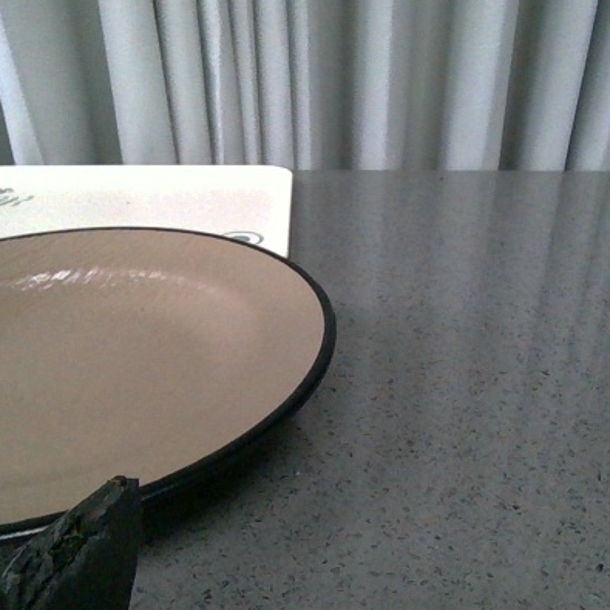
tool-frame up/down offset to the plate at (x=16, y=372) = down by 7.4 centimeters
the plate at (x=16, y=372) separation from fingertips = 23.0 centimeters
